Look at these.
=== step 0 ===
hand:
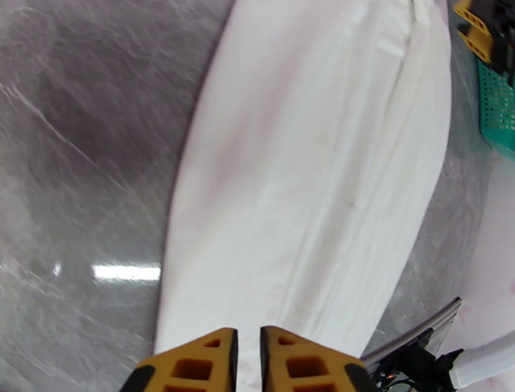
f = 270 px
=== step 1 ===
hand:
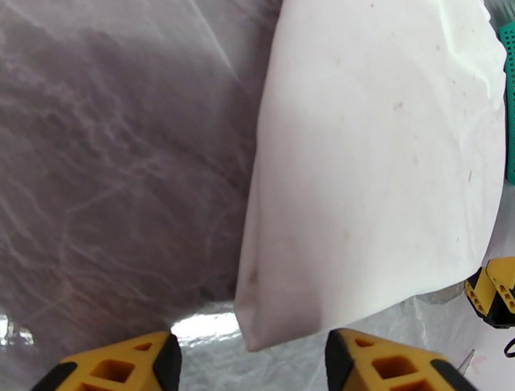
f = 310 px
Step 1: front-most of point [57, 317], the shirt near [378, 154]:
point [57, 317]
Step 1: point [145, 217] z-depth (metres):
0.082
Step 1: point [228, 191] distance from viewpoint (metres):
0.096
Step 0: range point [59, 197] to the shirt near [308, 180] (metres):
0.171
